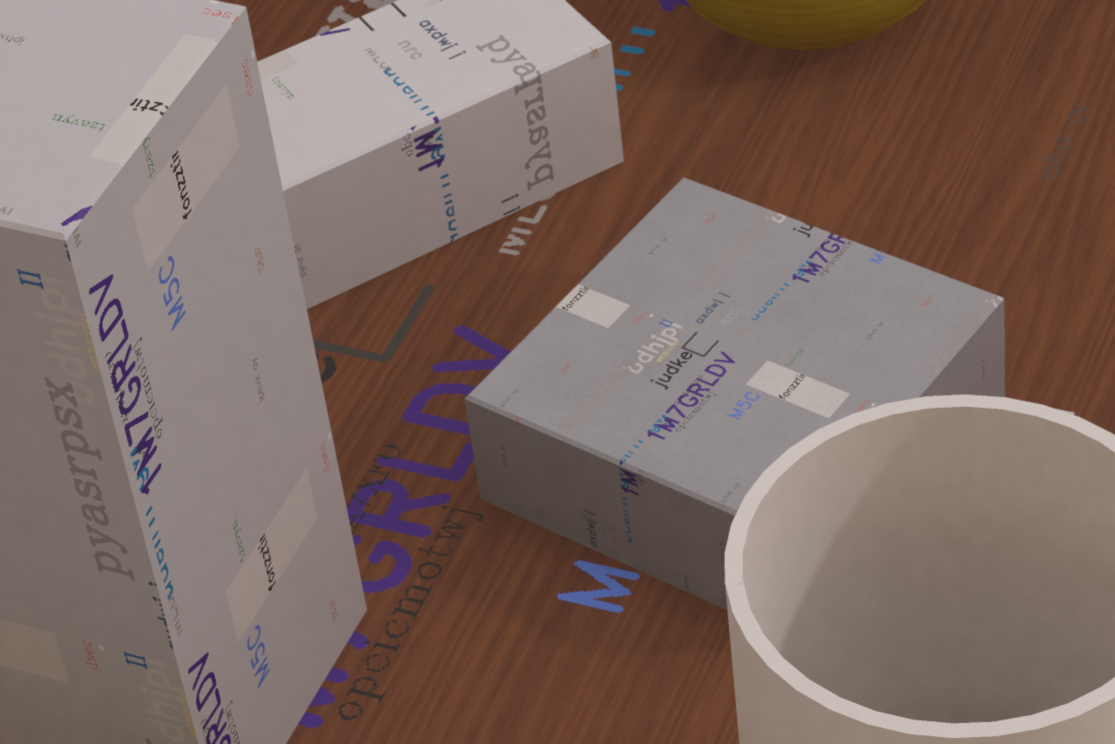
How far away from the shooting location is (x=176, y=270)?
0.568 meters

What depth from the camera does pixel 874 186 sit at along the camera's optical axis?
0.763m

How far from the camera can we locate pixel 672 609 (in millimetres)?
672

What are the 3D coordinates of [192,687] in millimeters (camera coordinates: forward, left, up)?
(609, 68, -59)

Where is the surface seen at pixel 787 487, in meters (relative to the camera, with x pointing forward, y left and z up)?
(0.568, -0.040, -0.020)

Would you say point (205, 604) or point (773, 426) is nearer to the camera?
point (205, 604)

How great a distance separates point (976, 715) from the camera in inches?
24.74

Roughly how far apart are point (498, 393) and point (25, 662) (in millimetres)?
117

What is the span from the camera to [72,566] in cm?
59.3

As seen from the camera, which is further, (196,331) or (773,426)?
(773,426)

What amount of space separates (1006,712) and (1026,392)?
4.09 inches

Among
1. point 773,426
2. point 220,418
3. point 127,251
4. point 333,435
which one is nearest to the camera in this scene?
point 127,251

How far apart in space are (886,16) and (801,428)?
153mm

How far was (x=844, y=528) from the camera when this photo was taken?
1.925 feet

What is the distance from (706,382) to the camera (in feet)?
2.213

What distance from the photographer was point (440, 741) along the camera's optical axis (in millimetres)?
652

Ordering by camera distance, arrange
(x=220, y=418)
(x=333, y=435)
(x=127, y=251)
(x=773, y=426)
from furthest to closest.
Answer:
1. (x=333, y=435)
2. (x=773, y=426)
3. (x=220, y=418)
4. (x=127, y=251)

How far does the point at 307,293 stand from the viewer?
29.41 inches

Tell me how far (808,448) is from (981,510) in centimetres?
4.1

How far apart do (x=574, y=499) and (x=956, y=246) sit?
0.406 ft

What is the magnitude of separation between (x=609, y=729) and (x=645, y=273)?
106mm

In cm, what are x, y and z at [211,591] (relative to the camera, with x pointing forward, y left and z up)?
(60.8, 6.5, -4.1)
